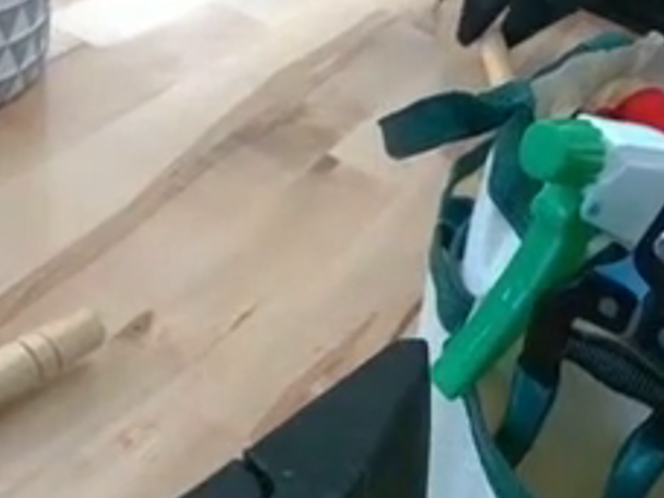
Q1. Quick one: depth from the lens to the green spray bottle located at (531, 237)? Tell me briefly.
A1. Somewhere near 22 centimeters.

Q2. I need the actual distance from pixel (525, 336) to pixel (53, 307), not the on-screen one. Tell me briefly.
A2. approx 21 centimeters

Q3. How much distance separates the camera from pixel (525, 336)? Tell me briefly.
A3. Close to 23 centimeters.

